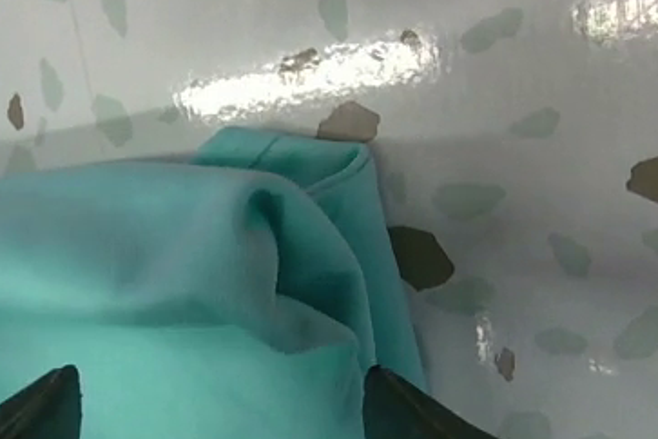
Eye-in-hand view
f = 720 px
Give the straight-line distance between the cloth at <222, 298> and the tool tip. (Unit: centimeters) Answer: 2.6 cm
